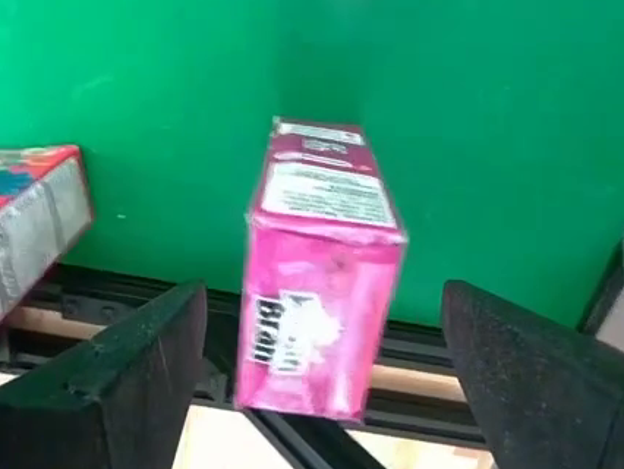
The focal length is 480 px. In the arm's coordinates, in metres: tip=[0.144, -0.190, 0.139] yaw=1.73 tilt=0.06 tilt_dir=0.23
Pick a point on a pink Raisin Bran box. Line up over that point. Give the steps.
Pink Raisin Bran box: pixel (328, 239)
Spot straight below the gripper: (319, 253)
Gap right in the image ~ 0.003 m
Gap up in the image ~ 0.004 m
Image right, in the arm's axes = (cos(yaw), sin(yaw)) = (cos(1.73), sin(1.73)) = (-0.159, 0.987)
Image up, in the arm's axes = (-sin(yaw), cos(yaw)) = (-0.987, -0.159)
Move = gap right * image right + gap up * image up = 0.003 * (-0.159, 0.987) + 0.004 * (-0.987, -0.159) = (-0.004, 0.002) m
New position = tip + move = (0.144, -0.190) + (-0.004, 0.002) = (0.140, -0.188) m
Length of the move = sqrt((-0.004)**2 + 0.002**2) = 0.004 m
Lined up before moving (within 0.02 m)? 0.004 < 0.02, so yes
